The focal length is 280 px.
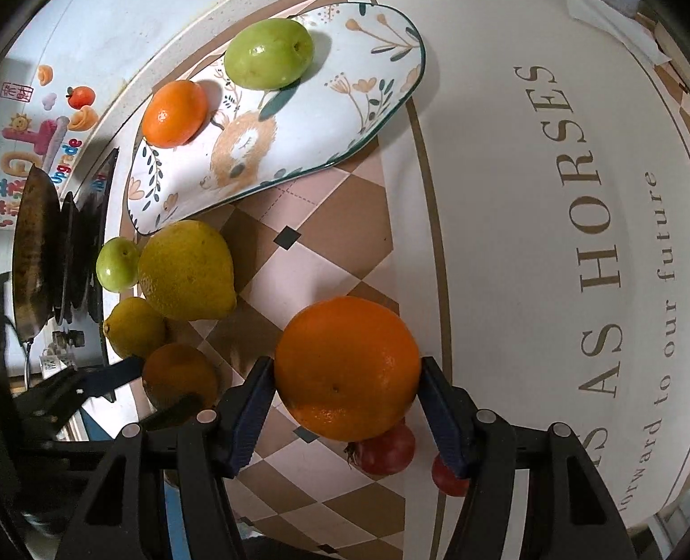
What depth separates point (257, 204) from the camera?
0.543 feet

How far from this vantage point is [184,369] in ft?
0.47

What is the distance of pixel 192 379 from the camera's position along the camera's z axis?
145 millimetres

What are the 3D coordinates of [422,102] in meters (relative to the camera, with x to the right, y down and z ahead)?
(0.043, -0.101, 0.129)

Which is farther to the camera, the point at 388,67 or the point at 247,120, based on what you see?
the point at 247,120

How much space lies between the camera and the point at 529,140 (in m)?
0.11

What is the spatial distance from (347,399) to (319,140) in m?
0.13

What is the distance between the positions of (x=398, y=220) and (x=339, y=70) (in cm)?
11.0

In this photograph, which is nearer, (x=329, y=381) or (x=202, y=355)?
(x=329, y=381)

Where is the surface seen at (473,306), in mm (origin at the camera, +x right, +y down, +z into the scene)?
(59, 12, 118)

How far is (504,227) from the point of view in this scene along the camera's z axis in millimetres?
113

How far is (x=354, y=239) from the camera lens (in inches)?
5.53

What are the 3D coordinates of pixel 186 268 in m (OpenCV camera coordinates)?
(-0.081, -0.007, 0.125)

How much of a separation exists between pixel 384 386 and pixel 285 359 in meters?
0.04

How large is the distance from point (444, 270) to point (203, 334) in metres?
0.17

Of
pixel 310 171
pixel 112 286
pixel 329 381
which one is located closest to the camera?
pixel 329 381

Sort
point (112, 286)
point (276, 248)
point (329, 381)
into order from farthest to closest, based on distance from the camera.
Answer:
point (112, 286), point (276, 248), point (329, 381)

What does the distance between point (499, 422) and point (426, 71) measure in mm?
180

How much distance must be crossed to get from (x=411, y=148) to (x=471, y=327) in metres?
0.10

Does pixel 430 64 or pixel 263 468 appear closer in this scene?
pixel 430 64

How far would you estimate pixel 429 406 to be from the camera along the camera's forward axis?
89 mm

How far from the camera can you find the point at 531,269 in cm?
10.8

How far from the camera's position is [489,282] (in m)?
0.12
